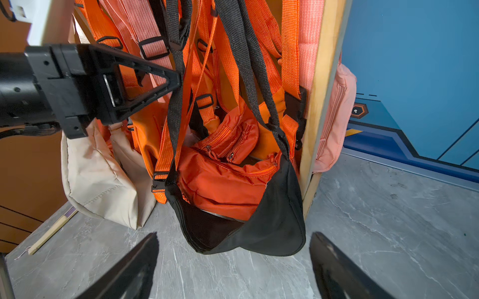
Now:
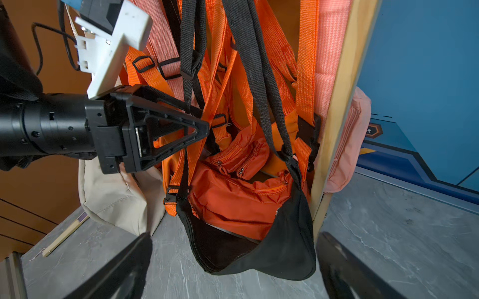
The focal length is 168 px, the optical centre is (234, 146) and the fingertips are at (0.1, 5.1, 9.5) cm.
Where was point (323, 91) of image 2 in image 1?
[308, 61]
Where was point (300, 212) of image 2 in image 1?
[289, 181]
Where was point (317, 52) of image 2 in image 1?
[300, 20]
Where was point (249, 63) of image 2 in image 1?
[231, 26]
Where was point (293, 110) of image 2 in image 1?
[280, 87]
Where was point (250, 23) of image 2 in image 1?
out of view
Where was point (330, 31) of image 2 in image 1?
out of view
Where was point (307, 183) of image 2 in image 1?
[295, 160]
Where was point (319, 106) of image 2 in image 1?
[305, 78]
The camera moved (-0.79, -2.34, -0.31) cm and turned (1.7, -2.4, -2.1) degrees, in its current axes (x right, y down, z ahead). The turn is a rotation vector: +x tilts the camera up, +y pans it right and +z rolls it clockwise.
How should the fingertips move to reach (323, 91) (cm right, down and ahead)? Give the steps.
In image 1: (308, 61)
Lens distortion: small, but non-square pixels can throw off triangulation
Estimated depth ≈ 20.7 cm
Right of the camera ≈ 11.0 cm
Down from the camera ≈ -6.3 cm
Offset = (right, down, depth) − fingertips = (11.0, -6.3, 20.7) − (0.1, 5.1, 9.5) = (10.9, -11.4, 11.2) cm
Between the fingers? no
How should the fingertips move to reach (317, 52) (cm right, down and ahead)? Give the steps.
In image 1: (300, 20)
Lens distortion: small
Corrected for the turn = (300, 20) rotated by (-1.7, 2.4, 2.1) degrees = (311, 28)
Parallax in y = 28 − 52 = -24 px
Pixels from centre = 28 − 146 = -118 px
Depth = (focal length × move down − pixels from centre × move ahead) / parallax = (168 × (-2.34) − (-118) × (-0.31)) / (-24) = (-393.12 − 36.58) / (-24) = -429.7 / (-24) = 17.9 cm
Right of the camera ≈ 8.9 cm
Down from the camera ≈ -9.3 cm
Offset = (right, down, depth) − fingertips = (8.9, -9.3, 17.9) − (0.1, 5.1, 9.5) = (8.8, -14.4, 8.4) cm
Between the fingers? no
